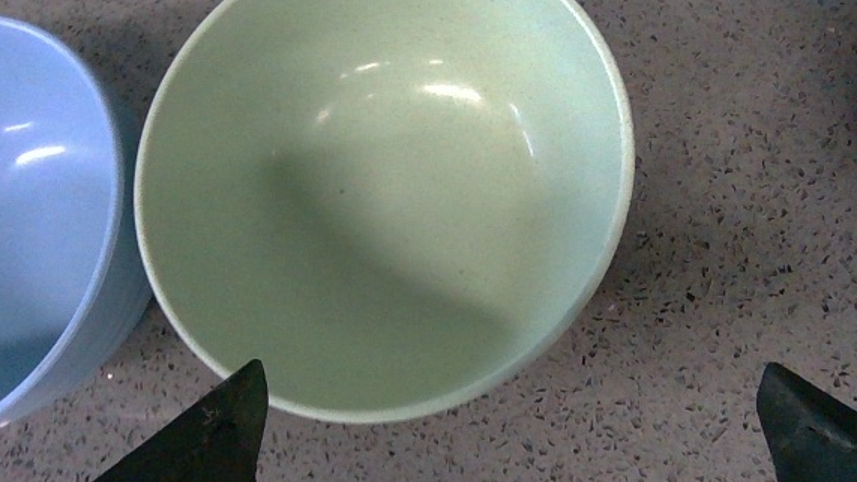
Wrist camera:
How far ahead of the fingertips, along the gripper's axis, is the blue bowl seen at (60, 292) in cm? around 10.9 centimetres
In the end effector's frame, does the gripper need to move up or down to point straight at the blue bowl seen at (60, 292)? down
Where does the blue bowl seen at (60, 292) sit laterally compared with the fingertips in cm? left: 15.5 centimetres
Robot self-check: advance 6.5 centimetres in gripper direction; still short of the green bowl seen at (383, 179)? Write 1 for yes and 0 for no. 1
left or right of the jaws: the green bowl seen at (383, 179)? left
